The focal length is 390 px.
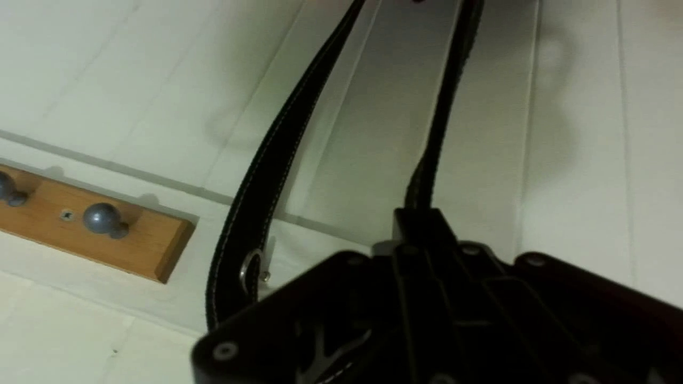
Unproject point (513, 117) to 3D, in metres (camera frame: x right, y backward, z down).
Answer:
(0.153, -0.354, -0.069)

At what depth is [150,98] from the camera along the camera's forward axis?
0.360 m

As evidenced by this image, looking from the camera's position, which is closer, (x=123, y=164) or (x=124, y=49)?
(x=123, y=164)

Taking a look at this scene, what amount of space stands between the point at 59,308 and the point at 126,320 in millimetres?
48

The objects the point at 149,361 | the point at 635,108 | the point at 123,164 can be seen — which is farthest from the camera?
the point at 635,108

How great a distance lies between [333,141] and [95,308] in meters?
0.215

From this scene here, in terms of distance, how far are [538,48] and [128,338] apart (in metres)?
0.438

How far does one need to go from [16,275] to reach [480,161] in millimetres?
356

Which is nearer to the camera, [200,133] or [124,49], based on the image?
[200,133]

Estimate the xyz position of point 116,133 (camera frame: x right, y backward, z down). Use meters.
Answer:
(-0.199, -0.342, -0.053)

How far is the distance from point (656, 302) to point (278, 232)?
219 mm

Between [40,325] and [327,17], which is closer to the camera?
[40,325]

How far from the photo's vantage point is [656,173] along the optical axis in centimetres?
32.7

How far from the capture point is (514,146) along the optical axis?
33.9 centimetres

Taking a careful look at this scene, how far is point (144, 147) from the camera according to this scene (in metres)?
0.335

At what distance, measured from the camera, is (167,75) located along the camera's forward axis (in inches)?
14.71

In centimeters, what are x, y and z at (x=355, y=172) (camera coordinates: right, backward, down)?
(0.9, -32.5, -1.8)

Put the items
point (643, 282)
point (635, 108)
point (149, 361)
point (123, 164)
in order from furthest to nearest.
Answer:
point (635, 108)
point (123, 164)
point (643, 282)
point (149, 361)

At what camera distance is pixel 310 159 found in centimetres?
33.0

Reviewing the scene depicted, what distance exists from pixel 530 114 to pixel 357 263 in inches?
11.96

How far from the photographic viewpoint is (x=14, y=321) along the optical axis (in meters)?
0.264

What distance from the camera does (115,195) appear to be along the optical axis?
0.951 feet

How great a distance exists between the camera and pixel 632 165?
331mm
